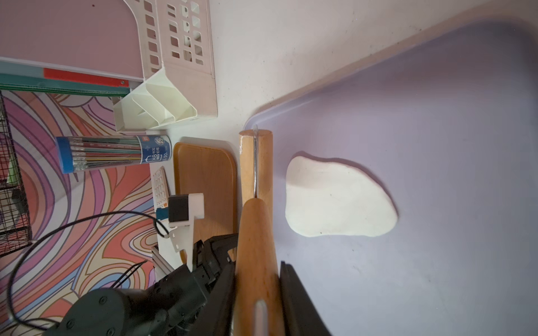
Question: How wide does the hand have to open to take the dough at x=338, y=198, in centimetres? Number only.
Answer: 7.8

Question: wondering how long the dough at x=338, y=198 is
[centimetres] Number only.
Answer: 12.1

Question: Say the depth of the dough at x=338, y=198. [centimetres] Number only.
Answer: 21.7

